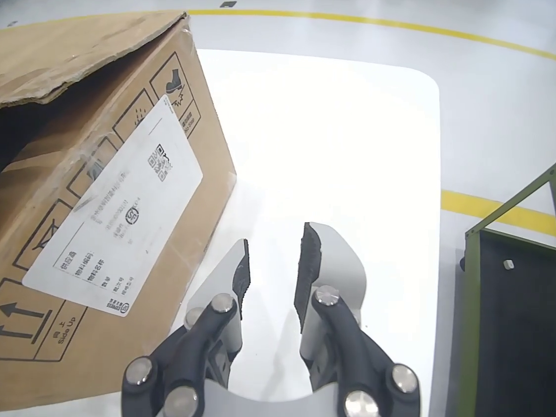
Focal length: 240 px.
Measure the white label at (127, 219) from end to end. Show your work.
Physical size ~ 13.4 cm
Edge pixels: (71, 301), (185, 136)
Size in the image = sqrt((185 - 71)**2 + (301 - 136)**2) = 201 px
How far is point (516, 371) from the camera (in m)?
0.58
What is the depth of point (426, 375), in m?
0.19
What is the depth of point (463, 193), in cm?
95.5
